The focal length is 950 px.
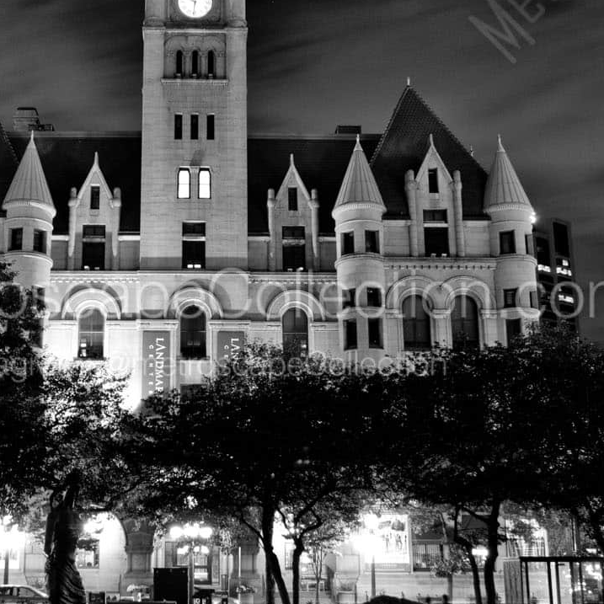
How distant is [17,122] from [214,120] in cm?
1847

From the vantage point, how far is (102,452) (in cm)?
3722

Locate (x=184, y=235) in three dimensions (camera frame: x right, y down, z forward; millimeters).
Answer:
(-8156, -4603, 65416)

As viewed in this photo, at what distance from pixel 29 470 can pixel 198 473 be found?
657 centimetres

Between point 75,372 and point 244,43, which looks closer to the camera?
point 75,372

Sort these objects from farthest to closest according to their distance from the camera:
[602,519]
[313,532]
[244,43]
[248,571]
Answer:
[244,43]
[248,571]
[313,532]
[602,519]

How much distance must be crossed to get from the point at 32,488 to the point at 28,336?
28.3ft

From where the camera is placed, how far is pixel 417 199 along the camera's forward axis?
6754 centimetres

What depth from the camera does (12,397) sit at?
110 feet

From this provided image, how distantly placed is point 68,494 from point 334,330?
48202 mm

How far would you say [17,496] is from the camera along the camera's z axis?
33.4 meters

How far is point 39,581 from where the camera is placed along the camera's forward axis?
55.3 m

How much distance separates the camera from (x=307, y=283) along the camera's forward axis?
6500 centimetres

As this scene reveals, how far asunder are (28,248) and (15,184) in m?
4.81

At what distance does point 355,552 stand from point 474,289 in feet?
64.7

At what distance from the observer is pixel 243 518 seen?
37206mm

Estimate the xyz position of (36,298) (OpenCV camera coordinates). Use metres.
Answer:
(-10.89, -0.16, 38.20)

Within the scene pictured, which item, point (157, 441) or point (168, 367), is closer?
point (157, 441)

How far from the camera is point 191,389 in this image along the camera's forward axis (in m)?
41.9

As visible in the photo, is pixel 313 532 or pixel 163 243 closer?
pixel 313 532

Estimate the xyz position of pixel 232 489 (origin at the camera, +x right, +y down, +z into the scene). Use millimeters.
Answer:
(-2585, 7010, 35344)

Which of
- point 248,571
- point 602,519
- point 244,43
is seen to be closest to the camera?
point 602,519

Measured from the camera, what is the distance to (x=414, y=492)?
3770 cm
